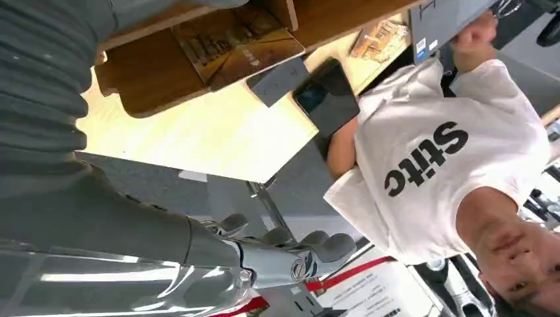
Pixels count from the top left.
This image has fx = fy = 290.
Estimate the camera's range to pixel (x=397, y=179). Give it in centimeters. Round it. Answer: Maybe 68 centimeters.
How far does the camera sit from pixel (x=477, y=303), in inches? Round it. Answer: Depth: 54 inches.
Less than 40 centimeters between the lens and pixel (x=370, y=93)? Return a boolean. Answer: False
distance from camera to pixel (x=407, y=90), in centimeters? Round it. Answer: 71 centimeters.
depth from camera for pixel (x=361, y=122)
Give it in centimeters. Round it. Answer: Pixel (x=361, y=122) sits about 75 centimeters away.
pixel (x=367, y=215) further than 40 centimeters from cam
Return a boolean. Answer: True
